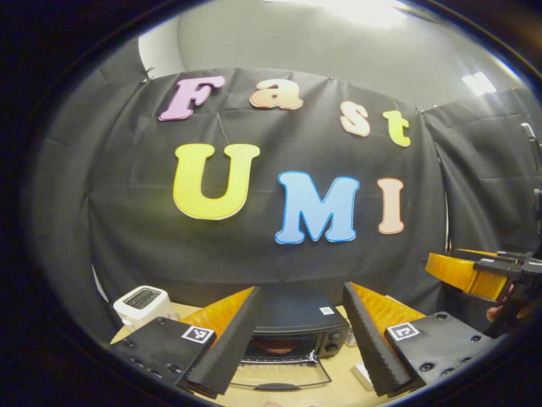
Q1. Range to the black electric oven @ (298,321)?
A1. about 36.9 cm

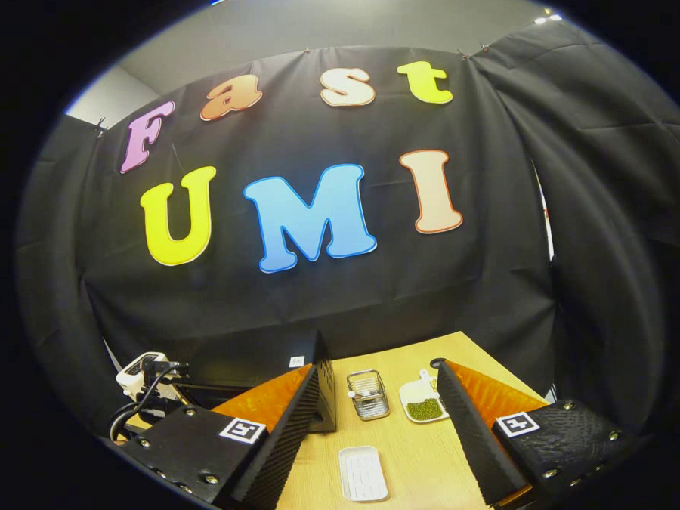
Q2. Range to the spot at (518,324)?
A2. about 61.6 cm

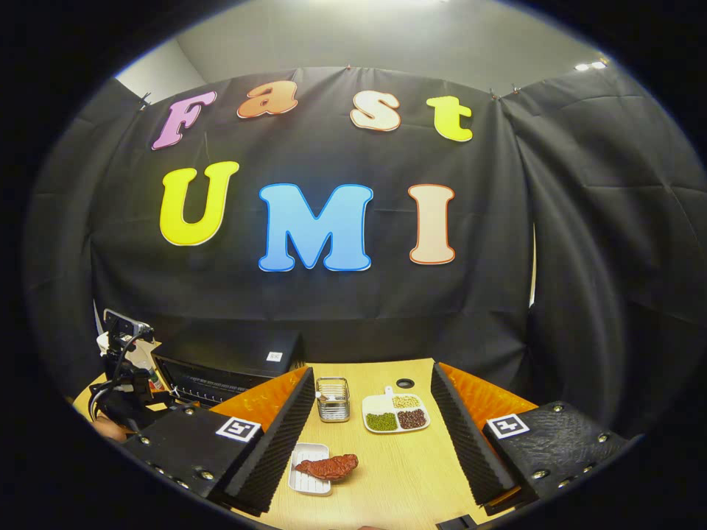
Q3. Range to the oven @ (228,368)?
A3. about 37.9 cm

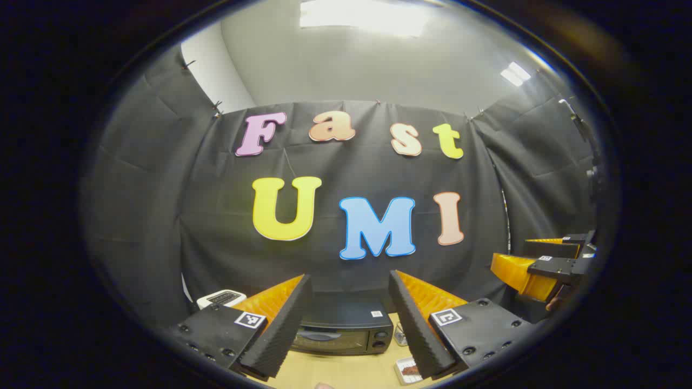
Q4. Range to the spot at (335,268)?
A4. about 72.3 cm

